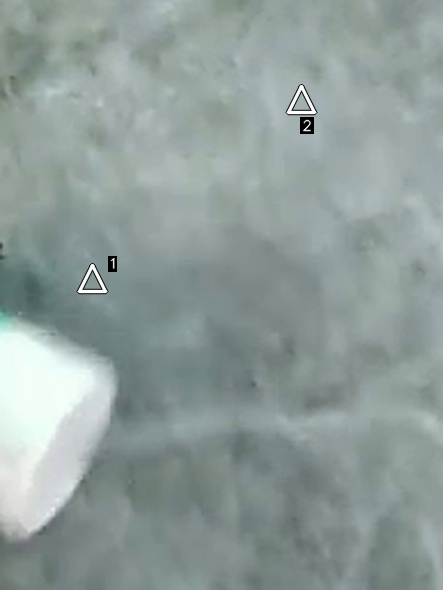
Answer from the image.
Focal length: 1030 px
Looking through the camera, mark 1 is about 12 cm away.
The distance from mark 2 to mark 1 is 3 cm.
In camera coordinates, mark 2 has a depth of 12 cm.
